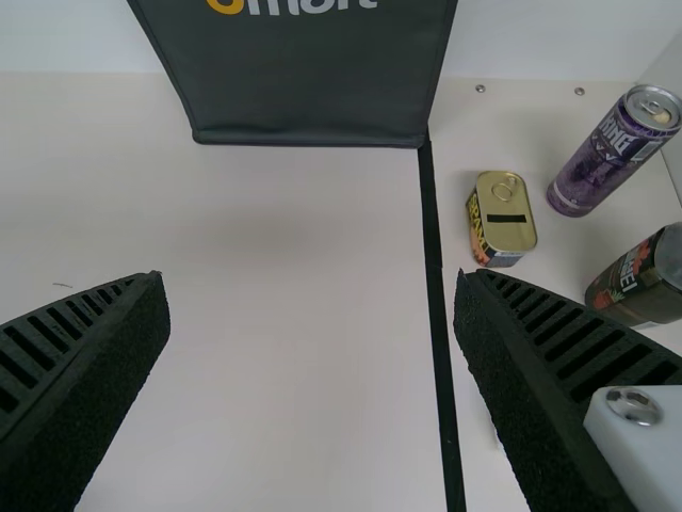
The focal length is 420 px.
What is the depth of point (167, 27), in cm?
39.2
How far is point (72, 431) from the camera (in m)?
0.072
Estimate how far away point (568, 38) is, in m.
0.540
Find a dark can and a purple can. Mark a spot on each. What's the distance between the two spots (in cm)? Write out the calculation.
Dark can: at (637, 292), depth ≈ 37.2 cm
Purple can: at (643, 120), depth ≈ 37.2 cm
Offset in the image plane ≈ 15.5 cm
Depth offset = 37.2 - 37.2 = 0.0 cm
Total distance = √(offset in the image plane² + depth offset²) = √(15.5² + 0.0²) = 15.5 cm
